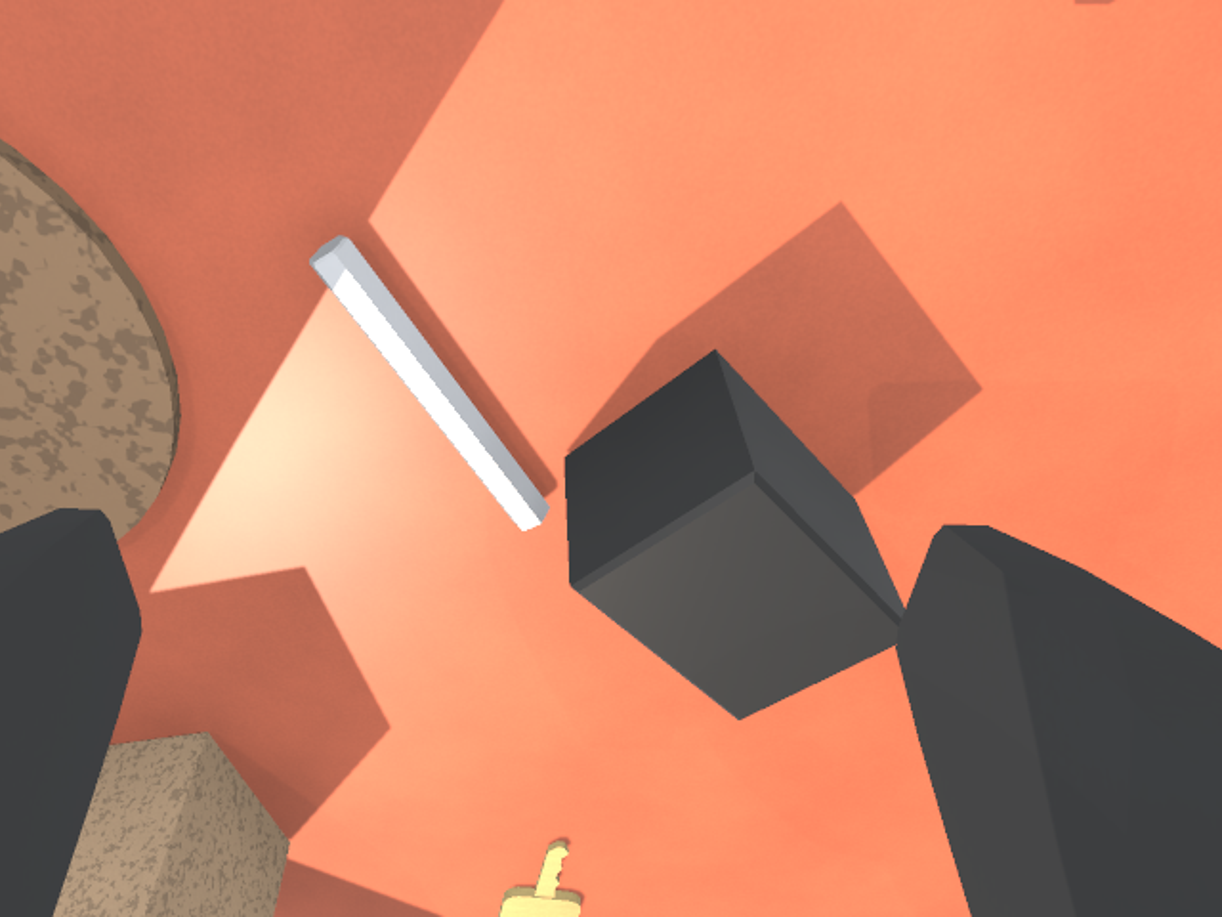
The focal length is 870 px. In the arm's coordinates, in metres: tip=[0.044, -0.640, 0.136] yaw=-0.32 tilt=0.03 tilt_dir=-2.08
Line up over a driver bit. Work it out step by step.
Driver bit: at (428, 379)
Spot straight below the gripper: (522, 289)
Error right in the picture ≈ -0.016 m
Error up in the picture ≈ -0.014 m
Picture right, in the arm's axes = (cos(yaw), sin(yaw)) = (cos(-0.32), sin(-0.32)) = (0.949, -0.315)
Picture up, in the arm's axes = (-sin(yaw), cos(yaw)) = (0.315, 0.949)
Move = error right × picture right + error up × picture up = -0.016 × (0.949, -0.315) + (-0.014) × (0.315, 0.949) = (-0.020, -0.008) m
Target = tip + move = (0.044, -0.640) + (-0.020, -0.008) = (0.024, -0.648) m
Length of the move = √((-0.020)² + (-0.008)²) = 0.022 m
Lined up already (within 0.02 m)? 0.022 ≥ 0.02, so no
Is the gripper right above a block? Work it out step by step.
Block: at (726, 543)
Spot straight below the gripper: (522, 289)
Error right in the picture ≈ 0.031 m
Error up in the picture ≈ -0.023 m
Picture right, in the arm's axes = (cos(yaw), sin(yaw)) = (cos(-0.32), sin(-0.32)) = (0.949, -0.315)
Picture up, in the arm's axes = (-sin(yaw), cos(yaw)) = (0.315, 0.949)
Move = error right × picture right + error up × picture up = 0.031 × (0.949, -0.315) + (-0.023) × (0.315, 0.949) = (0.022, -0.032) m
Target = tip + move = (0.044, -0.640) + (0.022, -0.032) = (0.066, -0.672) m
Length of the move = √(0.022² + (-0.032)²) = 0.039 m
Lined up (within 0.02 m)? 0.039 ≥ 0.02, so no
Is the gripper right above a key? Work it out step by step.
Key: at (543, 893)
Spot straight below the gripper: (522, 289)
Error right in the picture ≈ 0.011 m
Error up in the picture ≈ -0.198 m
Picture right, in the arm's axes = (cos(yaw), sin(yaw)) = (cos(-0.32), sin(-0.32)) = (0.949, -0.315)
Picture up, in the arm's axes = (-sin(yaw), cos(yaw)) = (0.315, 0.949)
Move = error right × picture right + error up × picture up = 0.011 × (0.949, -0.315) + (-0.198) × (0.315, 0.949) = (-0.052, -0.191) m
Target = tip + move = (0.044, -0.640) + (-0.052, -0.191) = (-0.008, -0.831) m
Length of the move = √((-0.052)² + (-0.191)²) = 0.198 m
Lined up (within 0.02 m)? 0.198 ≥ 0.02, so no
